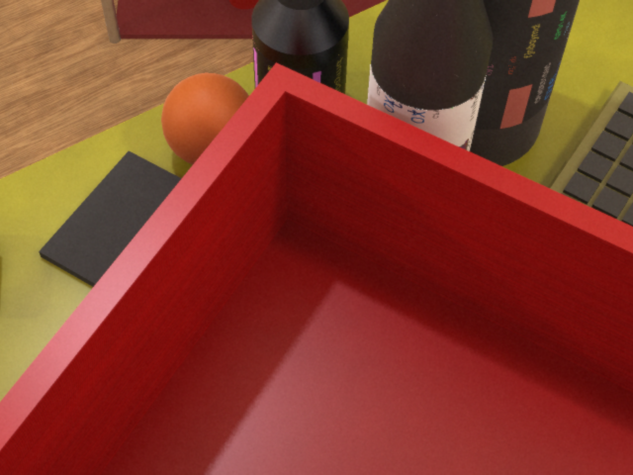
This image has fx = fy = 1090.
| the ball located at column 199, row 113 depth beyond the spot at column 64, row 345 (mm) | 157 |
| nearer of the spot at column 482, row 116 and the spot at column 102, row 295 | spot at column 102, row 295 |
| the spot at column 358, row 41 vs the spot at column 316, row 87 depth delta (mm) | 179 |
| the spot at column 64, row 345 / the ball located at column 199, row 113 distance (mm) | 201 |
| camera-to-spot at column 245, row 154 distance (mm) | 538 |
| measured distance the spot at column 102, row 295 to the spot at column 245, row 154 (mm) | 106 |
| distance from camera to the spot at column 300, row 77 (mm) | 552 |
